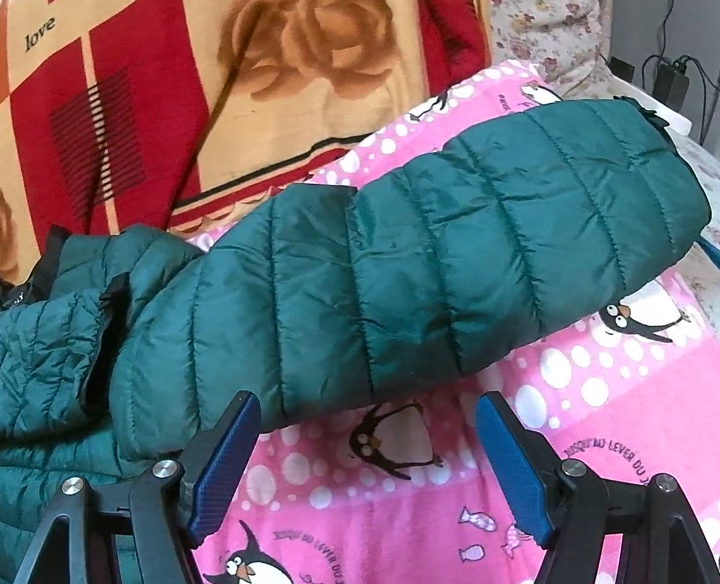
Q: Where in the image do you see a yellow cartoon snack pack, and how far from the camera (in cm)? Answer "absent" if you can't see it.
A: absent
